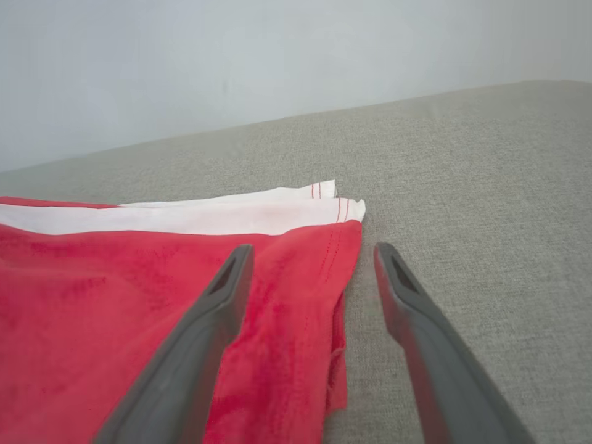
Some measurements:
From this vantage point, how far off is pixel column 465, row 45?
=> 41.3 cm
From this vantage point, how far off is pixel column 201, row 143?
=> 34.9 cm
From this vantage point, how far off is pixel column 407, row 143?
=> 25.4 cm
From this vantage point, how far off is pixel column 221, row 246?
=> 19.7 cm
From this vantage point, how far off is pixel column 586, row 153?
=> 19.9 cm
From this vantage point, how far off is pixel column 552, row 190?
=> 18.0 cm
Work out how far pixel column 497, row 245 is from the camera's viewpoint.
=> 16.1 cm
